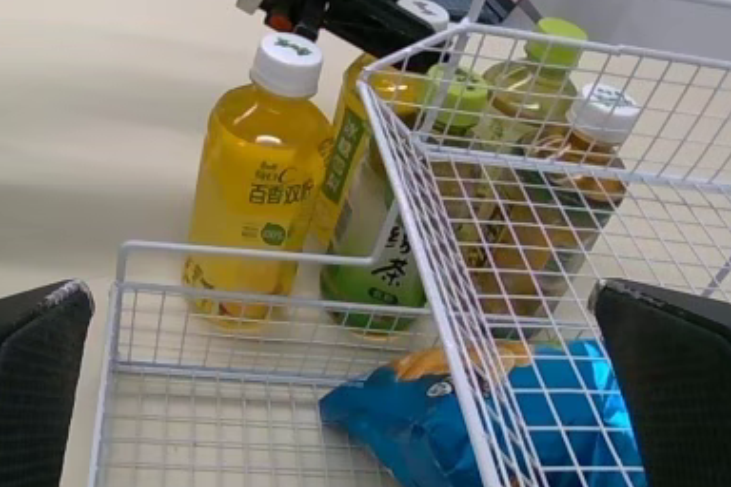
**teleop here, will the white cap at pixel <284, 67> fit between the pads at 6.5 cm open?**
Yep

